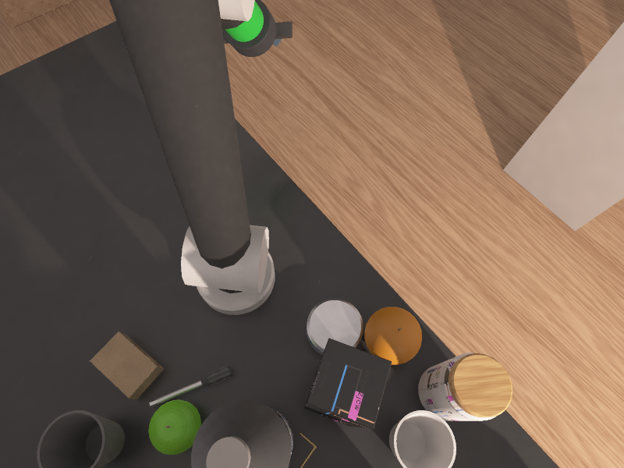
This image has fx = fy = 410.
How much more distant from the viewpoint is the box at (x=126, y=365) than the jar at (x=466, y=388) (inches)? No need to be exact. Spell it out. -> Four inches.
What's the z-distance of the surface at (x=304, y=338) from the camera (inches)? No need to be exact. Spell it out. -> Twenty-five inches.
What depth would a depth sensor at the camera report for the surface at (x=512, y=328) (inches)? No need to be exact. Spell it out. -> Fifty inches.
